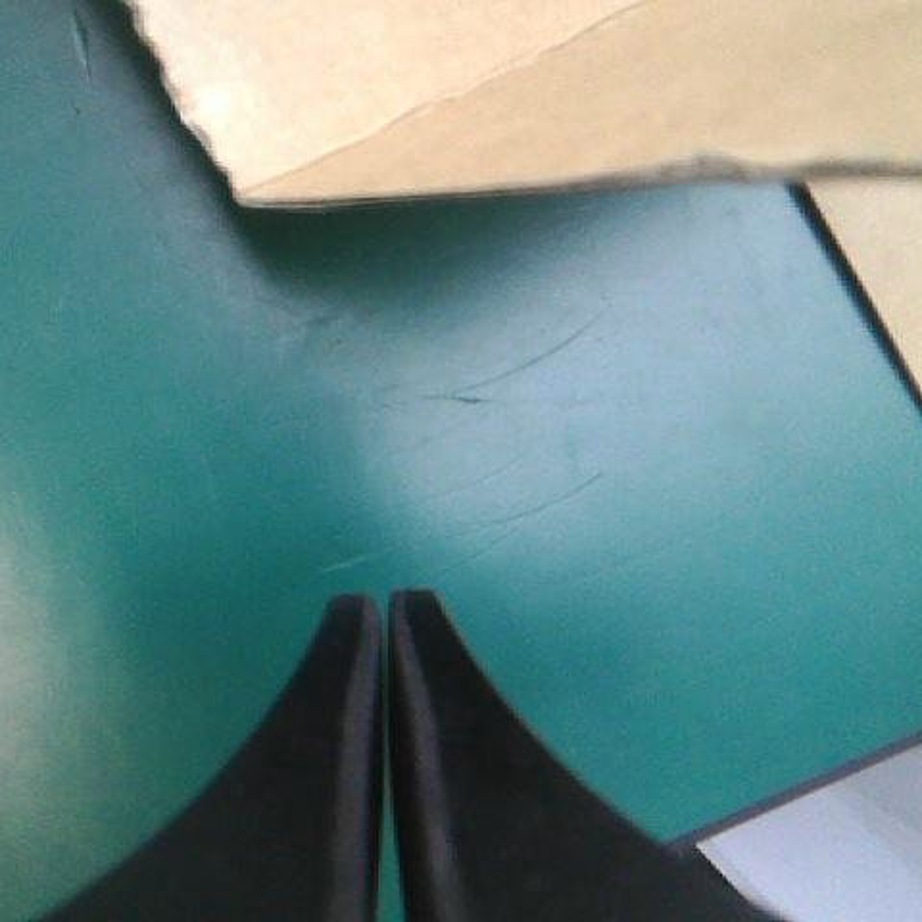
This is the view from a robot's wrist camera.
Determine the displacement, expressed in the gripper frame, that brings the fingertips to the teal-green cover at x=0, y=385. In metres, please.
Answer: From the current fingertip position, the teal-green cover at x=0, y=385 is reached by moving 0.064 meters left, 0.020 meters up and 0.050 meters forward.
